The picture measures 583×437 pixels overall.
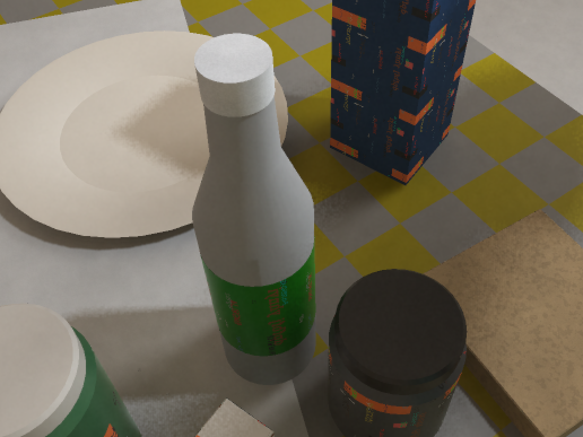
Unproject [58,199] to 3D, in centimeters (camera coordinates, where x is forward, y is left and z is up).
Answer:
(50.3, 17.5, 1.5)

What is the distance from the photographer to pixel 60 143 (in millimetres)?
550

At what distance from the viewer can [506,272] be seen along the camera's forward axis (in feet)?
1.436

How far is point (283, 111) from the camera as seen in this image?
550mm

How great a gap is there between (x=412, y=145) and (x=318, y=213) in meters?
0.087

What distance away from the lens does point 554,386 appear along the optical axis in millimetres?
387

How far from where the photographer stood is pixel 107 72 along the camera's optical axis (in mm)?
598

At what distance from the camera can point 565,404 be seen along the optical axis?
1.248 feet

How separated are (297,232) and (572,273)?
0.734 ft

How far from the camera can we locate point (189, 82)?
592 millimetres

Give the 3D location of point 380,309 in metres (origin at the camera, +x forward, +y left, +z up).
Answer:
(0.336, -0.045, -0.046)

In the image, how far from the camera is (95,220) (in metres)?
0.487

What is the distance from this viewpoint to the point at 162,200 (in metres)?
0.500

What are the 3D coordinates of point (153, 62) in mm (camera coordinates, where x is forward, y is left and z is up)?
(604, 126, 142)
